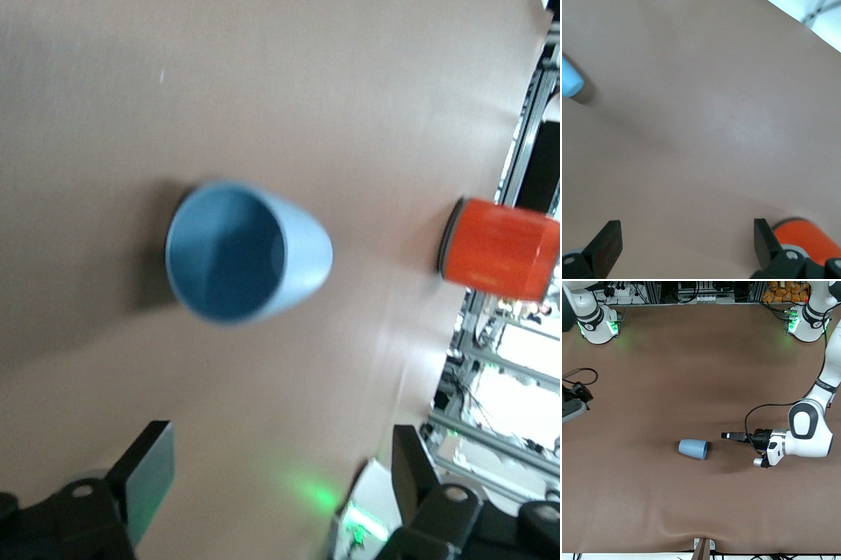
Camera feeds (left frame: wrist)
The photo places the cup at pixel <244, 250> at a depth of 308 mm.
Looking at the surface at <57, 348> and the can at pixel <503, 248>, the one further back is the can at pixel <503, 248>.
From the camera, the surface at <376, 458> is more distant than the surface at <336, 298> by 451 mm.
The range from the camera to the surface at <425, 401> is 1297 mm.
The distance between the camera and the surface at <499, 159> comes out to 1116 mm.
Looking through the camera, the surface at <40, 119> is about 189 mm away.
